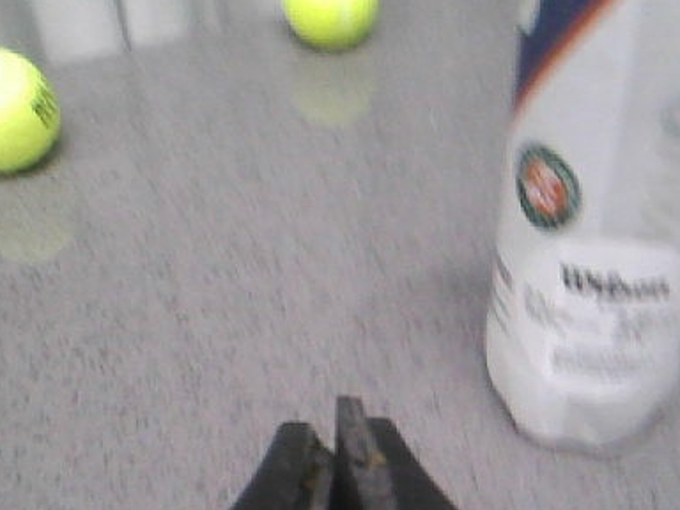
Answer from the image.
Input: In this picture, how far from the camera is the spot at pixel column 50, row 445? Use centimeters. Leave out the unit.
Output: 34.8
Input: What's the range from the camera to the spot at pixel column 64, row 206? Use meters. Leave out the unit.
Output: 0.481
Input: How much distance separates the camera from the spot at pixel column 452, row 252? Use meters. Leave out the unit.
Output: 0.435
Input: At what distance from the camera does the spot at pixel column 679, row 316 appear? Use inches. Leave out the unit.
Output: 11.7
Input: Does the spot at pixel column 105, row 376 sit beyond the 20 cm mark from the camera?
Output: Yep.
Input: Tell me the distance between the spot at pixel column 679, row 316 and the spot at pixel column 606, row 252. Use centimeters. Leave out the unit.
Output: 4.3
